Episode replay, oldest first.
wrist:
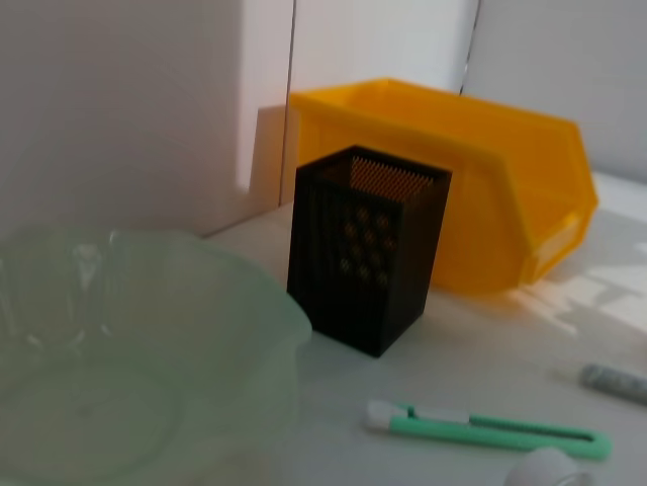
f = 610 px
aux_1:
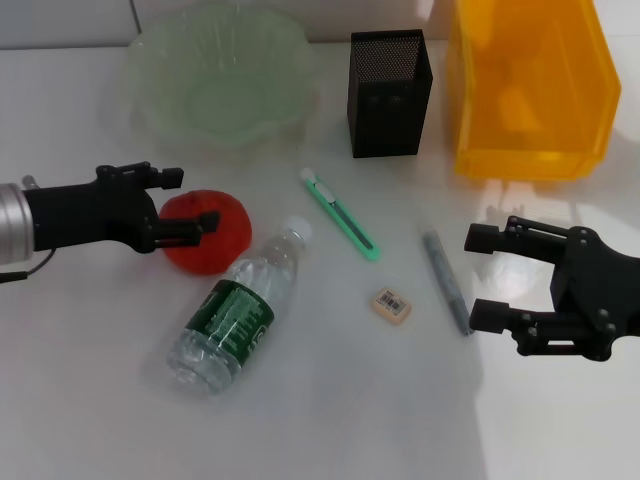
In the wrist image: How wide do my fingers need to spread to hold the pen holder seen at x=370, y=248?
Around 97 mm across.
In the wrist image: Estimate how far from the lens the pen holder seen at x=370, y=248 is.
Roughly 350 mm from the viewpoint.
